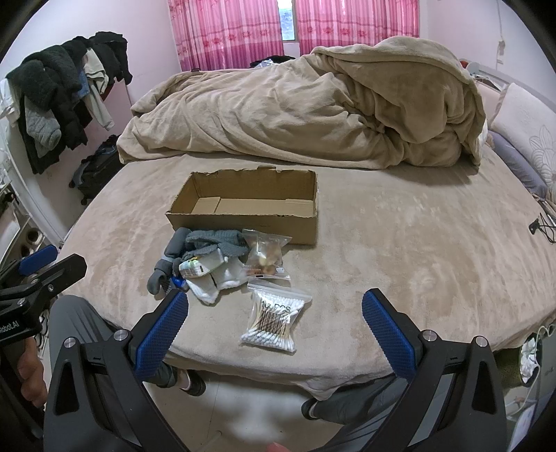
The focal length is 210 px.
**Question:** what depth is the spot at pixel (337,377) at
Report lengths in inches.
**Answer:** 9.3 inches.

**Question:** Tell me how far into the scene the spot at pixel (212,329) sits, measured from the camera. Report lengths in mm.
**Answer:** 275 millimetres.

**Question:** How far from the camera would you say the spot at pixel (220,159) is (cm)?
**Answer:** 57.2 centimetres.

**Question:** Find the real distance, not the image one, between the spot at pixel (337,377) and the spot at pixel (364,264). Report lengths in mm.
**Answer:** 179 millimetres.

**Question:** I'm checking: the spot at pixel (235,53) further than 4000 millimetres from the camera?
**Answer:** Nope.

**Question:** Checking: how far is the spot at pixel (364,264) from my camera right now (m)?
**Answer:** 0.316 metres.

